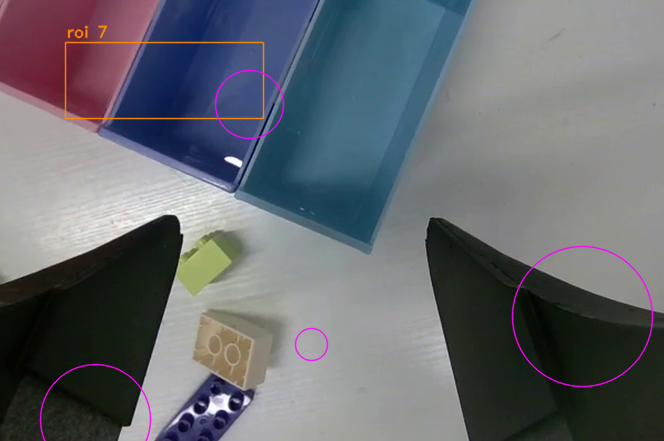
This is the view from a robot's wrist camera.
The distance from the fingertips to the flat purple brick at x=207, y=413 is 200 millimeters.
